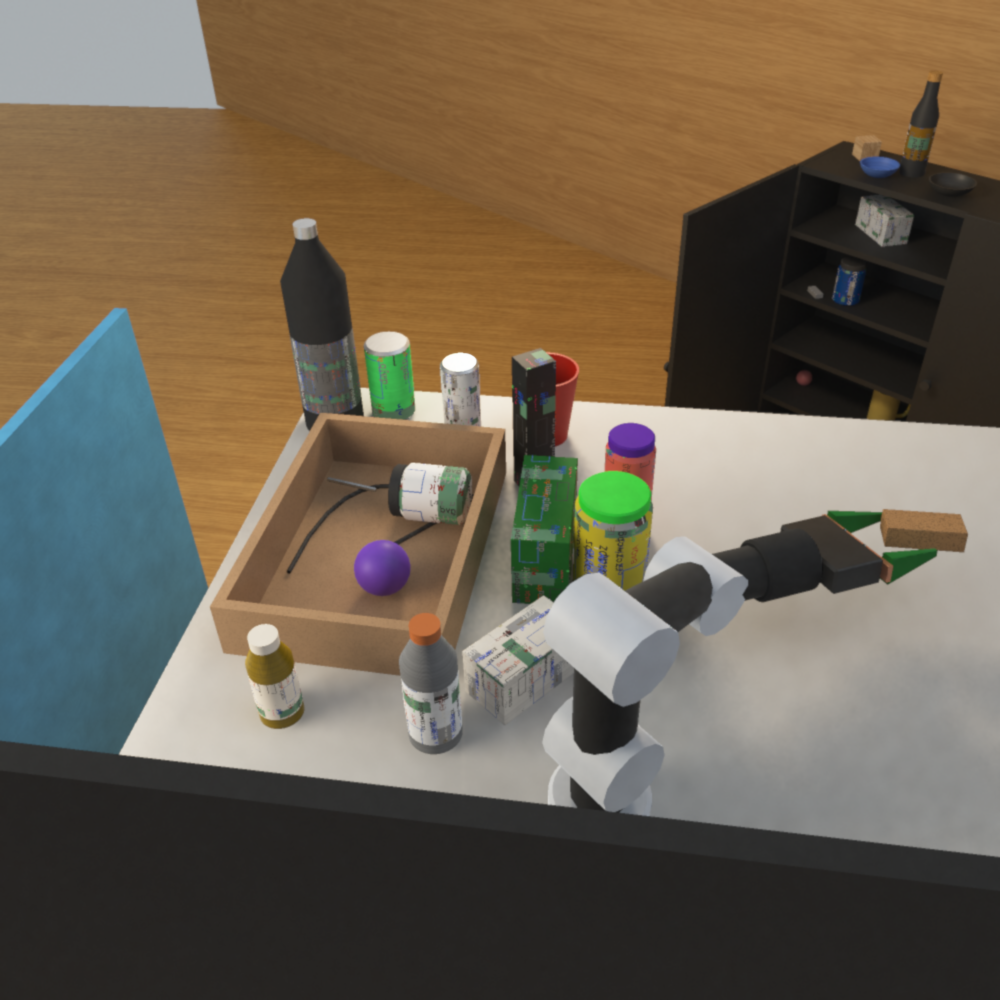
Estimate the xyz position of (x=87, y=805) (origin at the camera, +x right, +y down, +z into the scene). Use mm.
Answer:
(-247, 183, 588)

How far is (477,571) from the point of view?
47.62 inches

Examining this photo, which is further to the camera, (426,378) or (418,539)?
(426,378)

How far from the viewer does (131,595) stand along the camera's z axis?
1.61 metres

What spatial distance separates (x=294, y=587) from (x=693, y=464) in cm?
57.1

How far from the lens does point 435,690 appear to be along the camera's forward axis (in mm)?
942

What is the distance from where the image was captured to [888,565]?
104.4 centimetres

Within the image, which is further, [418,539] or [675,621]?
[418,539]

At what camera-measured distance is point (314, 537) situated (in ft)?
4.15

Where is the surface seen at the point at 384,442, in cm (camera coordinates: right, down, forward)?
(-15.9, -7.9, 135.5)

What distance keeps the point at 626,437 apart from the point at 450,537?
26.4 centimetres

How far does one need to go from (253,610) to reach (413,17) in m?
3.76

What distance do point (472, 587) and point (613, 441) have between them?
243mm

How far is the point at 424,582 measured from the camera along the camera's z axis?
1.20 m

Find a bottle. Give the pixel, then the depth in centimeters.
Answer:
(273, 678), 98.4 centimeters

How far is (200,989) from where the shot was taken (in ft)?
2.40

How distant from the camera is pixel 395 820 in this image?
54.8 cm

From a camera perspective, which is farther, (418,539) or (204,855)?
(418,539)
